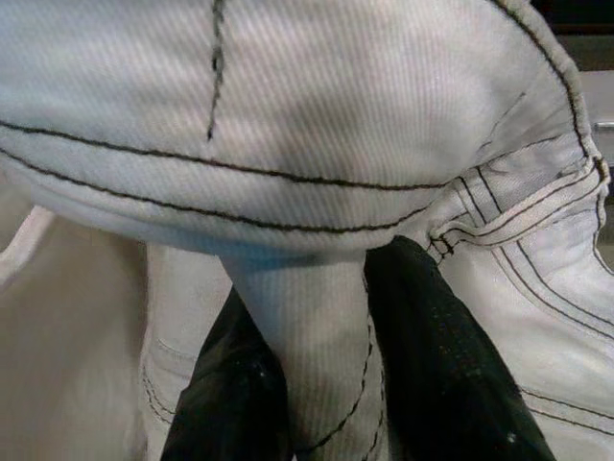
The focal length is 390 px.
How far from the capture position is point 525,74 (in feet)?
0.23

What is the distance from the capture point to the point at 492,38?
0.195 ft

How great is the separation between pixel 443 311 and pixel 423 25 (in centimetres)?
4.4

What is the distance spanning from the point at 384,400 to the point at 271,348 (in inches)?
0.86

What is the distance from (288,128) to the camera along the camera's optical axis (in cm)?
5.6

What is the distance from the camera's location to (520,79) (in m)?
0.07

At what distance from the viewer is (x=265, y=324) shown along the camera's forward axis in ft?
0.20

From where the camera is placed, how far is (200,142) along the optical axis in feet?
0.18

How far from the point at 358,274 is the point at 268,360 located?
0.064 feet

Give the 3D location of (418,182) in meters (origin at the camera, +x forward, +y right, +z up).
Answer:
(0.064, 0.018, 0.007)

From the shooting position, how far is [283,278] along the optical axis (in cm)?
5.5

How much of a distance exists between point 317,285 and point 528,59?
2.13 inches

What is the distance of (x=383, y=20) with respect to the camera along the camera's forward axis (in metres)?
0.05

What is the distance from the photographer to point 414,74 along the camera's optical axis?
54 millimetres

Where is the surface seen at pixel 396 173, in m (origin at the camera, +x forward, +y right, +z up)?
(0.061, 0.014, 0.008)

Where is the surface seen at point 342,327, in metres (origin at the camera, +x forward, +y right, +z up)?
(0.058, 0.005, -0.015)
